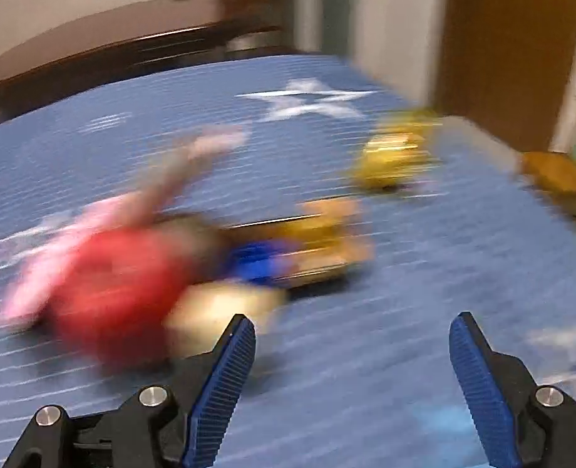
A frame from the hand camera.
Operator: The spot at pixel (x=478, y=224) vs the spot at pixel (x=426, y=393), which is nearer the lens? Tell me briefly.
Robot: The closer one is the spot at pixel (x=426, y=393).
Operator: What's the depth of the spot at pixel (x=397, y=51) in this frame? Tell me briefly.
Robot: That's 209.5 cm.
Operator: Tell me the distance from the camera to the spot at pixel (x=417, y=454). Tell me briefly.
Robot: That's 15.3 cm.
Operator: Less than 90 cm from the camera: is that where the spot at pixel (x=435, y=101) is?
Robot: no
